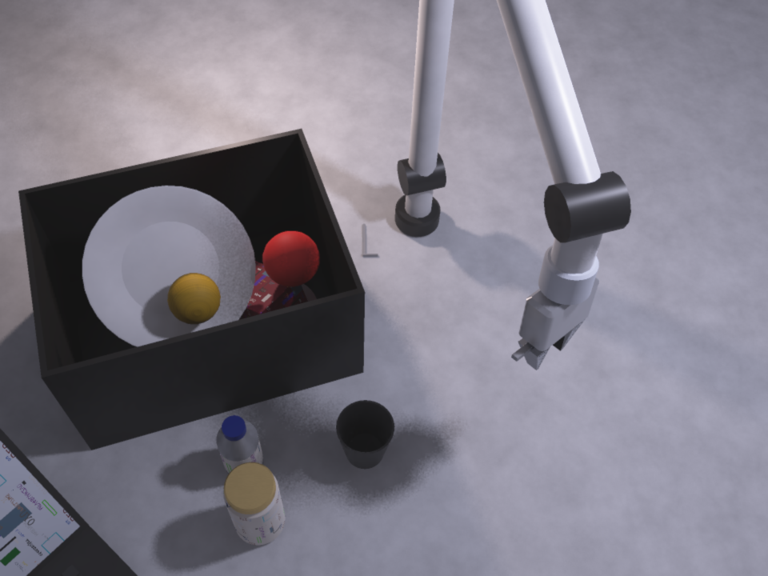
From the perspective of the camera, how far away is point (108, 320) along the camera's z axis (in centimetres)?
109.4

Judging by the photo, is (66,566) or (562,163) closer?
(562,163)

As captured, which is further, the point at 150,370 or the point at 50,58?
the point at 50,58

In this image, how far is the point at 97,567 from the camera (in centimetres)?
105.0

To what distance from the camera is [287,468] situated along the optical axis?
1.143 meters

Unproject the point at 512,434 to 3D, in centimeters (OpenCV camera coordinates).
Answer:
(18.5, 21.0, 118.1)

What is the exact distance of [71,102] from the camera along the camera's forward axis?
4.994 feet

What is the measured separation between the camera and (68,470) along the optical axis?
1132mm

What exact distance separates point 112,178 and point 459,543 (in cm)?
69.0

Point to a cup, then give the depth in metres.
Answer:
(365, 432), 1.169 metres

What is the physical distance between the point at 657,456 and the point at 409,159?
567 millimetres

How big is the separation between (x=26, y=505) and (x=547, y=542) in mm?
667

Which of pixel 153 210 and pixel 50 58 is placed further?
pixel 50 58

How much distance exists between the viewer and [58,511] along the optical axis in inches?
41.05

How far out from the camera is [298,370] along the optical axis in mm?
1158

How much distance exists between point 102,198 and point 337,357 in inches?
15.96

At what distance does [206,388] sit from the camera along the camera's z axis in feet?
3.652

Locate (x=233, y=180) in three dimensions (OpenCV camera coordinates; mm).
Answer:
(-226, -161, 1231)

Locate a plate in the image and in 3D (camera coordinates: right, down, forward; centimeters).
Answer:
(161, 254), at (-30.3, -4.5, 111.7)
